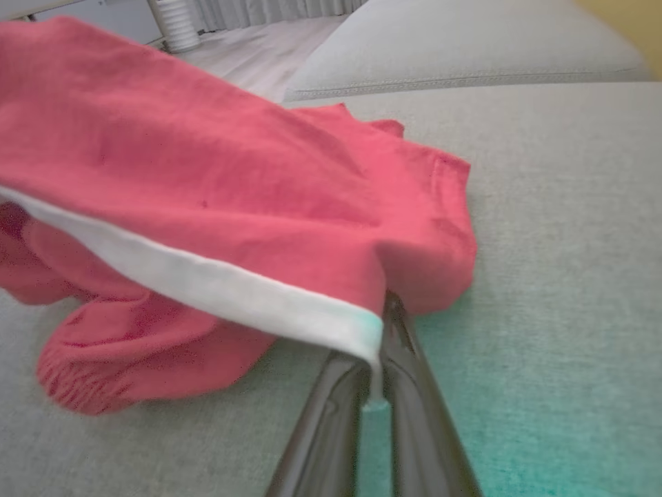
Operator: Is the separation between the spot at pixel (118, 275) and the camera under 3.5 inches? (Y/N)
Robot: N
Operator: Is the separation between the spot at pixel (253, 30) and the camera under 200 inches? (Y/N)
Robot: Y
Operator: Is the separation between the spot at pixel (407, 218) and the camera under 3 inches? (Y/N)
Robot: N
